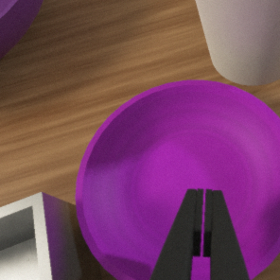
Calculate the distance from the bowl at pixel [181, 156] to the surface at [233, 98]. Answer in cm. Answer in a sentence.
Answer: As the crow flies, the bowl at pixel [181, 156] to the surface at [233, 98] is 3.7 cm.
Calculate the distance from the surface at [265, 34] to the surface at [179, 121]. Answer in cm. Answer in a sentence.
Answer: As the crow flies, the surface at [265, 34] to the surface at [179, 121] is 5.6 cm.
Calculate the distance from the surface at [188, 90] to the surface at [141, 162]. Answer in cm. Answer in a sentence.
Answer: As the crow flies, the surface at [188, 90] to the surface at [141, 162] is 4.2 cm.
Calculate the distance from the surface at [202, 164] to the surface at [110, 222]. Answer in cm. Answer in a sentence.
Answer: As the crow flies, the surface at [202, 164] to the surface at [110, 222] is 4.9 cm.
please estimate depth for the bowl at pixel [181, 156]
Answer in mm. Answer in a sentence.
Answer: From where the picture was taken, the bowl at pixel [181, 156] is about 129 mm away.
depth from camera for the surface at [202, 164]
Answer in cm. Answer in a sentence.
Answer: In this image, the depth of the surface at [202, 164] is roughly 12.3 cm.
